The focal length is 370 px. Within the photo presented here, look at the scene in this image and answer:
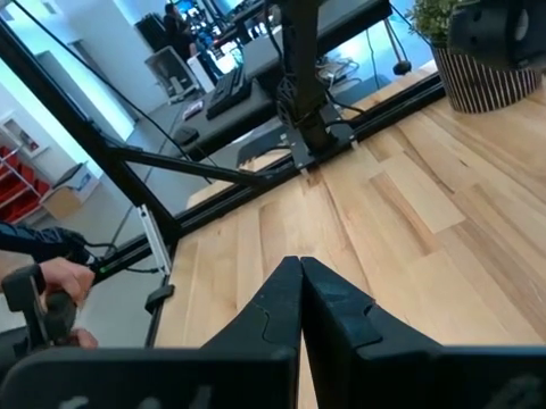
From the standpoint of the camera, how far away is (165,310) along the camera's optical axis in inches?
23.90

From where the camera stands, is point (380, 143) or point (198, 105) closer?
point (380, 143)

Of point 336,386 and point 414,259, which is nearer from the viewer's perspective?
point 336,386

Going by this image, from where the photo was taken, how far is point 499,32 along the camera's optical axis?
24.1 centimetres

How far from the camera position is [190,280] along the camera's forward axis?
2.107 ft

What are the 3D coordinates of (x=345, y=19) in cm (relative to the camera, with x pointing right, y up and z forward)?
(18.3, 47.0, 94.4)

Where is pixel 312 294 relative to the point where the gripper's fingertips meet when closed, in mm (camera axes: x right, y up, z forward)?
(0, -1, -24)

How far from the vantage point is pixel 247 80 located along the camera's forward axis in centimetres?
115.0

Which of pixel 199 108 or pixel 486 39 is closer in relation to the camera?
pixel 486 39

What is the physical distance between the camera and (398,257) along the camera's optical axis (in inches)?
17.48

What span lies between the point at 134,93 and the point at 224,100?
4.398 m

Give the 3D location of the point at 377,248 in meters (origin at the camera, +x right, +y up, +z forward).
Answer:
(0.133, -0.056, 0.474)

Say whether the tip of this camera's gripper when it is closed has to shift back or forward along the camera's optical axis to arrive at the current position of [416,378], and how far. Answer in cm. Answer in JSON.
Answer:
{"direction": "back", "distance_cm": 6.7}

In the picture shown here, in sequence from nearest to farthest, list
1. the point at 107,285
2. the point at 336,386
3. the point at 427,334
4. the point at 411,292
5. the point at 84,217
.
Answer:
the point at 336,386, the point at 427,334, the point at 411,292, the point at 107,285, the point at 84,217

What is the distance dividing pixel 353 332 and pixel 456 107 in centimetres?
64.4

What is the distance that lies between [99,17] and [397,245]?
5370 millimetres

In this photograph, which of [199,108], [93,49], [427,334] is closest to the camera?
[427,334]

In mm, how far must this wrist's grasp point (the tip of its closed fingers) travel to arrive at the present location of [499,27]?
233

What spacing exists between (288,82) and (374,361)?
1.972 feet

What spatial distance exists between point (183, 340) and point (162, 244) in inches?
9.76

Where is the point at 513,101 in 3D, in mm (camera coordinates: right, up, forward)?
(360, 154, 556)

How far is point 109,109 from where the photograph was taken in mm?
4875

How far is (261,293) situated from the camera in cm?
7.9

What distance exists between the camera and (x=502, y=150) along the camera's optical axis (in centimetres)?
49.3

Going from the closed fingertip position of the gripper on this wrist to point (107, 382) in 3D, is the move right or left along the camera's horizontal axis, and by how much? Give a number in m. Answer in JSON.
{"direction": "left", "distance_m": 0.025}

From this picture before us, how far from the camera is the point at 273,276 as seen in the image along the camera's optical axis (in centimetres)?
9.0

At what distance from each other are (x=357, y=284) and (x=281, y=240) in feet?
0.586
